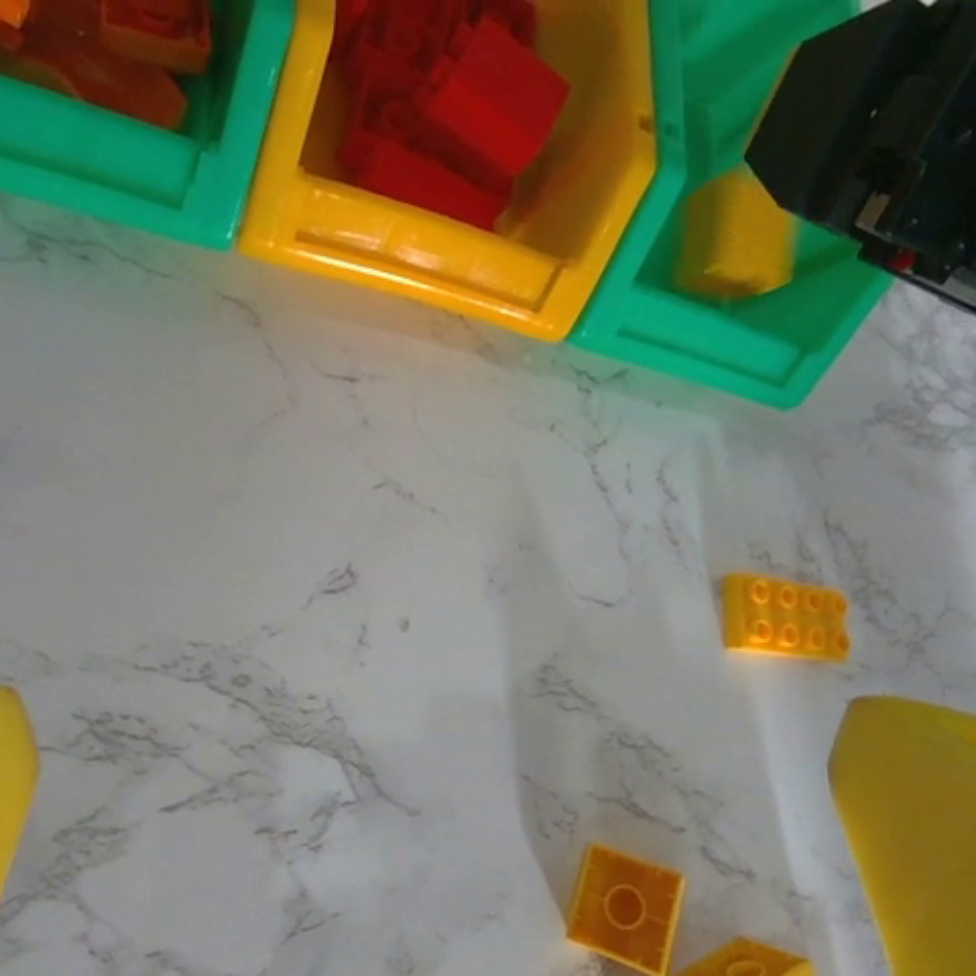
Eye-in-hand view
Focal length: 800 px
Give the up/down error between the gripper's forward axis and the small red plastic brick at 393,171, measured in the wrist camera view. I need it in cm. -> 3.3 up
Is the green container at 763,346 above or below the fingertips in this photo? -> above
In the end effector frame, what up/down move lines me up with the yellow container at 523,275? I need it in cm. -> 0.1 up
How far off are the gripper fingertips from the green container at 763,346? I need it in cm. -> 27.1
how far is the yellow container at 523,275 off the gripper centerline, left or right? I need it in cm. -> 2.9 to the right
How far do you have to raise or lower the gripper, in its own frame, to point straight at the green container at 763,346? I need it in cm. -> 3.5 down
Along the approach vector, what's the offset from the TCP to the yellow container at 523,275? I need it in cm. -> 20.3
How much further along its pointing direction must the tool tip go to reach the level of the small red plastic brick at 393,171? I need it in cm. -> 21.6
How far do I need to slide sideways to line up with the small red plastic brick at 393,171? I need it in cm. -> 1.5 to the left
